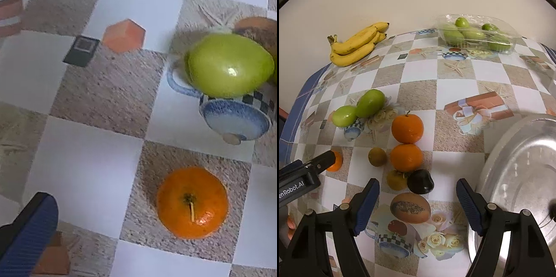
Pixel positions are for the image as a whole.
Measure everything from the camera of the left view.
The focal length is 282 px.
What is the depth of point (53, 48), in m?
0.188
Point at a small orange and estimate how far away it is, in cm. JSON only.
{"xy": [193, 208], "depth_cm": 12.3}
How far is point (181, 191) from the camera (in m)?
0.129
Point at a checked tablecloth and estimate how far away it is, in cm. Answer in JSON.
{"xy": [149, 5], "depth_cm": 20.0}
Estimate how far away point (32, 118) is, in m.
0.169
